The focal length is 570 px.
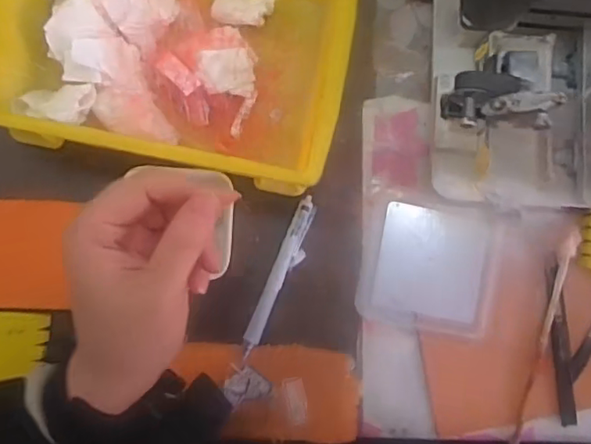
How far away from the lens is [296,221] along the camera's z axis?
17.59 inches

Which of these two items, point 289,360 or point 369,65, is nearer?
point 289,360

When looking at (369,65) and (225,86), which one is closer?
(225,86)

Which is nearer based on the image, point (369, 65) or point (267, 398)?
point (267, 398)

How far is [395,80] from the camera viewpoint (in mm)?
479

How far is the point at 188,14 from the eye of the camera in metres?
0.449

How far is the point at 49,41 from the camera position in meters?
0.409

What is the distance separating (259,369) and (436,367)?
14.0 cm

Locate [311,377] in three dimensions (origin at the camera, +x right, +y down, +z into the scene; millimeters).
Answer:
(12, 117, 431)

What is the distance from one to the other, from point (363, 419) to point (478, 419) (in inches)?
3.56

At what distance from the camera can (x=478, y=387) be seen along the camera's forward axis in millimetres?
450

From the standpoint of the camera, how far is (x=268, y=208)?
0.453 metres

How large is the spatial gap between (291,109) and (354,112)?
0.182 ft

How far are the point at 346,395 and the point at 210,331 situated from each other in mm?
114

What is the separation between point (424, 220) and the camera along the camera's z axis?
1.509ft

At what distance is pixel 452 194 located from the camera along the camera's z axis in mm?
450

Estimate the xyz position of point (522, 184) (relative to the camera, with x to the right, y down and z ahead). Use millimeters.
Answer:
(181, -30, 453)

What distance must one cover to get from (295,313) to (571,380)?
22.5cm

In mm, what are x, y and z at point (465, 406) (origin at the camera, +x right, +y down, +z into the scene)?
(133, 145, 446)

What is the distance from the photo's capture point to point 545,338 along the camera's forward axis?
45.4 cm

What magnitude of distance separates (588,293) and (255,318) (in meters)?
0.267
